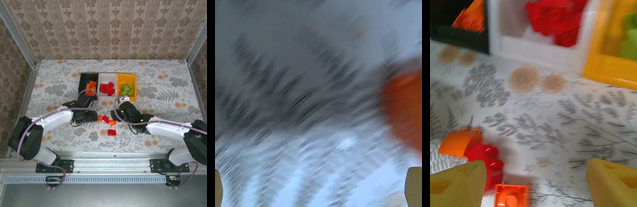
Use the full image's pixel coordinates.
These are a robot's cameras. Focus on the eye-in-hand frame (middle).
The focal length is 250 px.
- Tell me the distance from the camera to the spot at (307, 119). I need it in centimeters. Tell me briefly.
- It's about 12.5 centimeters away.
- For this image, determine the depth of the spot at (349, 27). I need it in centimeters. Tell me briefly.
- About 11.9 centimeters from the camera.
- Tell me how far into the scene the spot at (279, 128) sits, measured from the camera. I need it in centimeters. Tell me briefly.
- Maybe 12.3 centimeters.
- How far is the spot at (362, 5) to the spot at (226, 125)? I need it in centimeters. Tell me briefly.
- Around 8.6 centimeters.
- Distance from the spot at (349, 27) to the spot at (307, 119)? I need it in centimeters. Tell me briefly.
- Roughly 5.0 centimeters in a straight line.
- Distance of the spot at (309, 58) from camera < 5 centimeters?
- no
